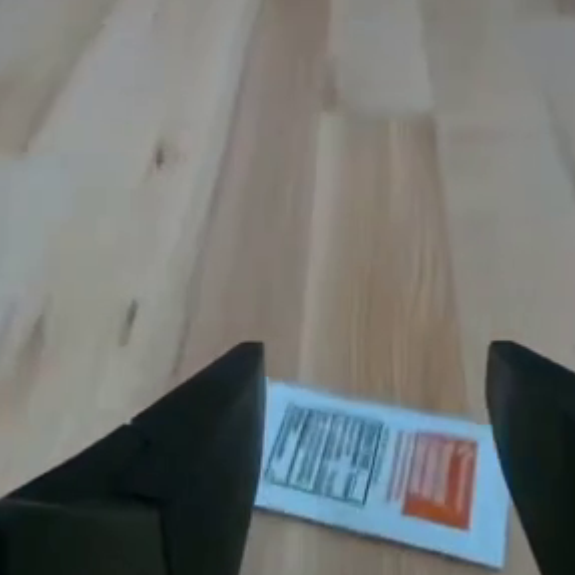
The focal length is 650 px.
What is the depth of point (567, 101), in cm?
25.4
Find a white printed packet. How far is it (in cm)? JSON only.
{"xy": [381, 469], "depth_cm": 15.3}
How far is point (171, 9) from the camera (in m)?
0.324
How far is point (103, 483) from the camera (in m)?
0.061
